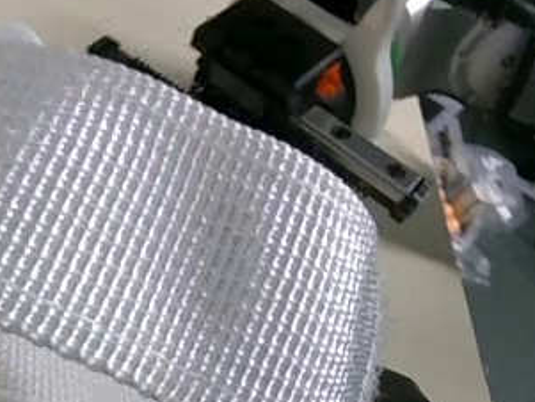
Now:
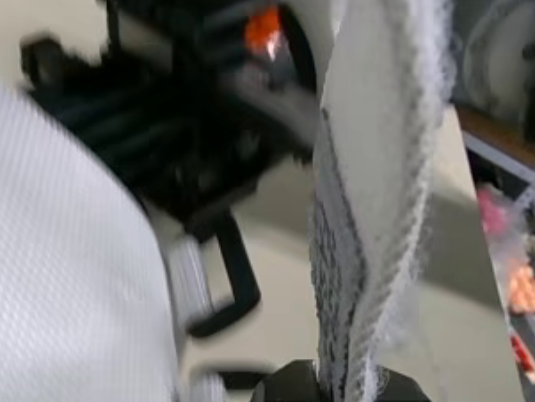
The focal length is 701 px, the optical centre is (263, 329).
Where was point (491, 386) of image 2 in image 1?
[450, 342]
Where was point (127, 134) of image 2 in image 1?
hidden
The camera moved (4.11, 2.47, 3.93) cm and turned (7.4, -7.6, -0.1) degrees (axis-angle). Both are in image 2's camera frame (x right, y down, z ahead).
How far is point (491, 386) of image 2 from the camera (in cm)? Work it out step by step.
Same point in image 1: (450, 342)
Lens distortion: small
Without the rotation = (450, 342) rotated by (-7.4, 7.6, 0.1) degrees = (557, 437)
Parallax in x = 557 - 491 = 66 px
Pixels from centre = 557 - 263 = 294 px
Depth = (focal length · move right - pixels from centre · move ahead) / parallax = (701 · 4.11 - 294 · 3.93) / 66 = (2881.11 - 1155.42) / 66 = 1725.69 / 66 = 26.1 cm
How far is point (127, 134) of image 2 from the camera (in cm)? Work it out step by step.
Same point in image 1: hidden, so can't triangulate
Estimated depth ≈ 16.1 cm
